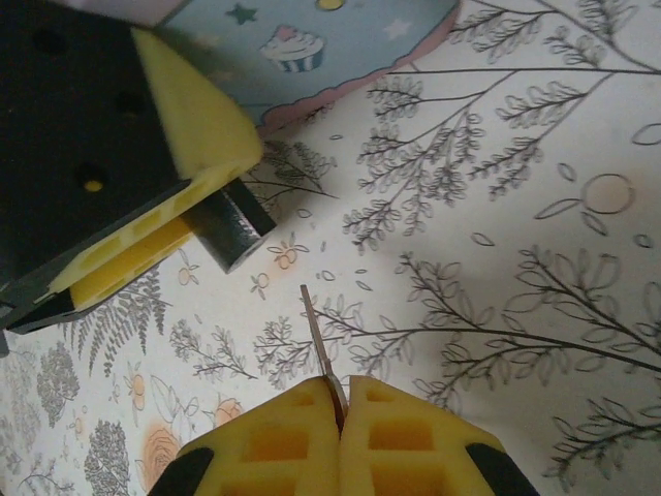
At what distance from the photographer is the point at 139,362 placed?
0.202 meters

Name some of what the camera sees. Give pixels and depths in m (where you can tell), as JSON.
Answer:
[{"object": "dark padlock", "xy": [233, 229], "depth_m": 0.114}, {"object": "blue tin", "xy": [310, 41], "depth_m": 0.099}, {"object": "key", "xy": [316, 336]}]

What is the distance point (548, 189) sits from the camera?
92 mm

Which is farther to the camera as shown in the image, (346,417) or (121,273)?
(121,273)

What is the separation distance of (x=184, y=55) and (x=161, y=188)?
3.7 centimetres

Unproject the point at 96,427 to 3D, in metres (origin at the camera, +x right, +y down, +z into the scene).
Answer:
(-0.136, 0.103, 0.229)

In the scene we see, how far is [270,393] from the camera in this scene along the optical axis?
0.144m

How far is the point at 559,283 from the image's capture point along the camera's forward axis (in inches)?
3.54

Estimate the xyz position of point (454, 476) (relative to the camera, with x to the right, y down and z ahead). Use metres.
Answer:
(0.017, 0.033, 0.057)

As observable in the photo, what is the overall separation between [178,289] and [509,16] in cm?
16.2

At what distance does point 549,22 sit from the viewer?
0.094 metres

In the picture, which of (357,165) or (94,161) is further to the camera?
(357,165)

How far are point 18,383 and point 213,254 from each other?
0.308m

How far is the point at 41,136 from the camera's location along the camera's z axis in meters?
0.069

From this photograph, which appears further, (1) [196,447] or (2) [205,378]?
(2) [205,378]

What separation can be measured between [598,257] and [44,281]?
11.2cm

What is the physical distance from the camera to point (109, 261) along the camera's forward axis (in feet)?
0.372

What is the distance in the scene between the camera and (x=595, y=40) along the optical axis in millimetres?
88
